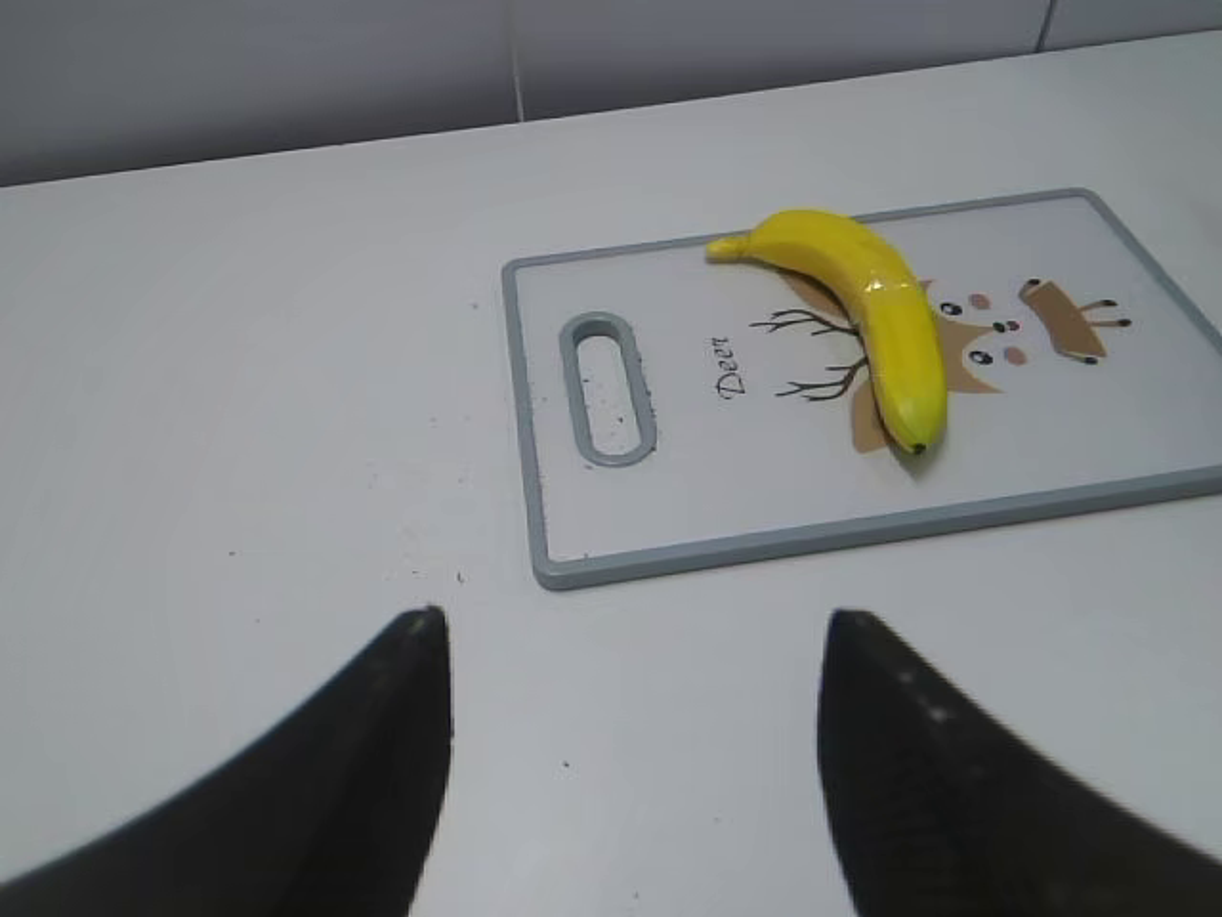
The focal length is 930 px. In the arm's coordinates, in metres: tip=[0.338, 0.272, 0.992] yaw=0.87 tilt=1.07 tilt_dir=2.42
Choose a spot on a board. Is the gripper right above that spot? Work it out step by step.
Board: at (671, 495)
Spot straight below the gripper: below the image
Gap right in the image: about 0.029 m
Gap up in the image: about 0.210 m
Image right, in the arm's axes = (cos(yaw), sin(yaw)) = (cos(0.87), sin(0.87)) = (0.645, 0.764)
Image up, in the arm's axes = (-sin(yaw), cos(yaw)) = (-0.764, 0.645)
Move = gap right * image right + gap up * image up = 0.029 * (0.645, 0.764) + 0.210 * (-0.764, 0.645) = (-0.142, 0.158) m
Target = tip + move = (0.338, 0.272) + (-0.142, 0.158) = (0.196, 0.430) m
Length of the move = sqrt((-0.142)^2 + 0.158^2) = 0.212 m
Lined up (within 0.02 m)? 0.212 >= 0.02, so no
